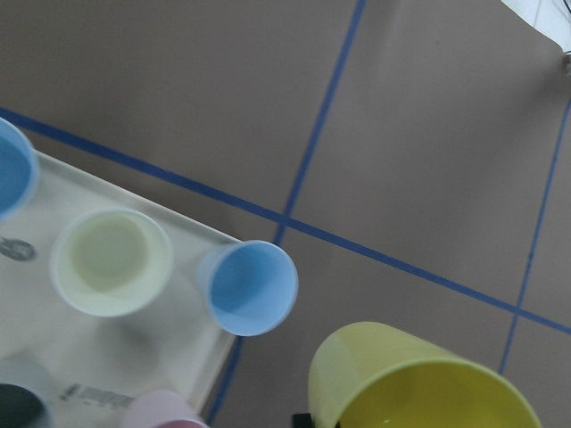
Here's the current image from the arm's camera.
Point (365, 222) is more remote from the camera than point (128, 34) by 11.0 centimeters.
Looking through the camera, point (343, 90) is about 46.5 centimeters away.
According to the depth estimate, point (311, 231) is 44.9 centimeters from the camera.
